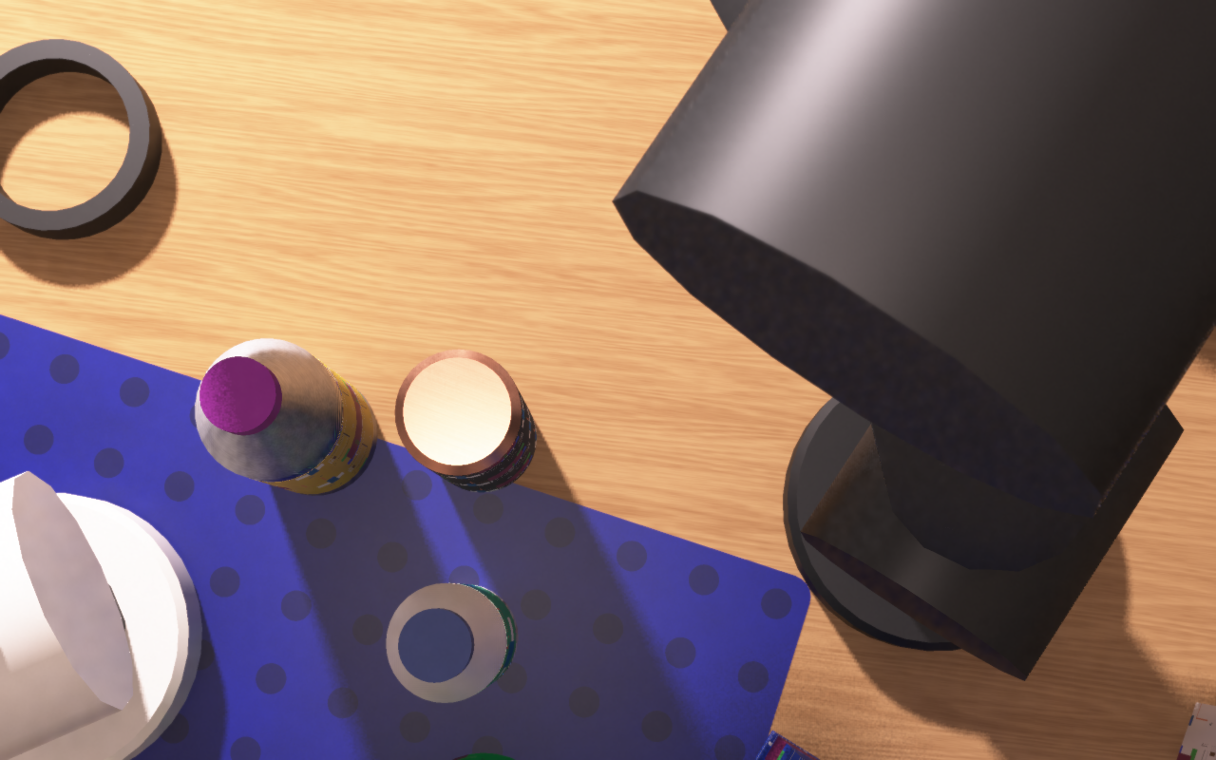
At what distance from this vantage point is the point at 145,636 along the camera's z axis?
2.768ft

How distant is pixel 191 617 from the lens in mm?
857

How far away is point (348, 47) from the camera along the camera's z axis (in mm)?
912

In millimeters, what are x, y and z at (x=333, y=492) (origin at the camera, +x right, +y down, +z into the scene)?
(-133, 55, 884)

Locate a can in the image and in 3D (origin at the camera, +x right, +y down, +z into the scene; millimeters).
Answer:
[465,421], at (-59, 17, 754)

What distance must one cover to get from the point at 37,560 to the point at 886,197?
0.498 m

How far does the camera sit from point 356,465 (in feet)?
2.808

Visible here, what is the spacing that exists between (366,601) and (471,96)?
0.838 ft

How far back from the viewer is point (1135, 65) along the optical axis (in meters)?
0.286

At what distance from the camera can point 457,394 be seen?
756 millimetres

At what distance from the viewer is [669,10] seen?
0.912 meters

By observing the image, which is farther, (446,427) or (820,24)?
(446,427)

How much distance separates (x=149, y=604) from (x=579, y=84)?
0.327m

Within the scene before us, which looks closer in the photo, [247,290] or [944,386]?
[944,386]

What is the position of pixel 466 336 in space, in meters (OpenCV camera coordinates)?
(-0.069, -0.021, 0.894)

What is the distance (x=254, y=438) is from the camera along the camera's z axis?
731mm

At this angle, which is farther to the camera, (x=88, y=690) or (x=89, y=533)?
(x=89, y=533)

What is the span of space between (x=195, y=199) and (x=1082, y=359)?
0.681 metres

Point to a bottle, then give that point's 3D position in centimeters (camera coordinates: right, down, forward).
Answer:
[450, 641], at (-6.4, 10.6, 73.9)
